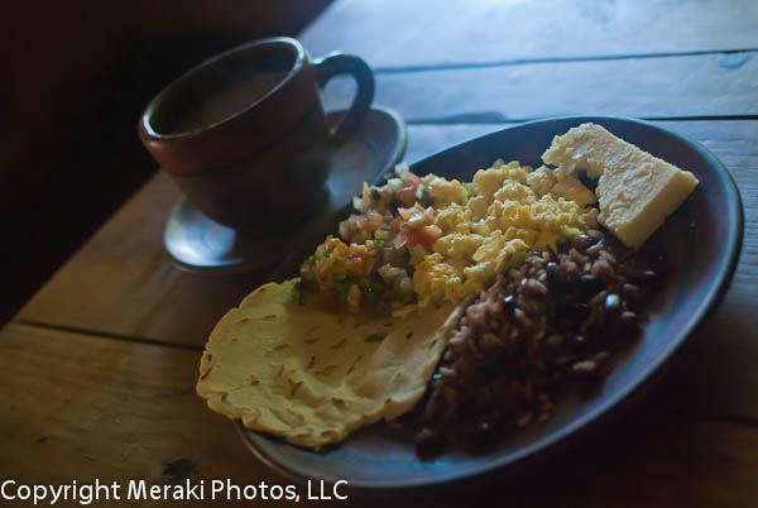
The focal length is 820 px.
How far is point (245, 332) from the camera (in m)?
0.412
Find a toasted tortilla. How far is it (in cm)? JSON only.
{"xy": [318, 365], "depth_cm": 39.1}
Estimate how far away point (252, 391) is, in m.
0.384
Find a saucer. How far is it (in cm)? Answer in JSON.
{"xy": [269, 250], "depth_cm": 48.1}
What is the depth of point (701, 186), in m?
0.364
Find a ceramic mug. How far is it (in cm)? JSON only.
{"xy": [254, 130], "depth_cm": 45.5}
